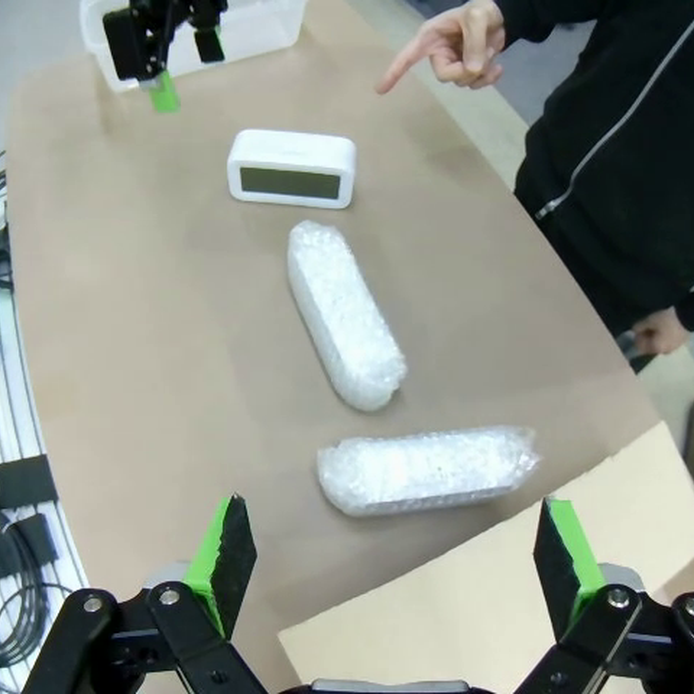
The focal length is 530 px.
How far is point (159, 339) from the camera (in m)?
0.49
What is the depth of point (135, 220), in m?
0.54
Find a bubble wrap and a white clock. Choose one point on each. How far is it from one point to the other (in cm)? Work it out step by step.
Bubble wrap: pixel (360, 354), depth ~ 42.8 cm
White clock: pixel (281, 166), depth ~ 51.5 cm
Difference in the image plane ~ 21.2 cm
Depth difference = 51.5 - 42.8 = 8.7 cm
Distance = sqrt(difference in the image plane**2 + depth difference**2) = sqrt(21.2**2 + 8.7**2) = 22.9 cm
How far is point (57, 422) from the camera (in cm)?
44.6
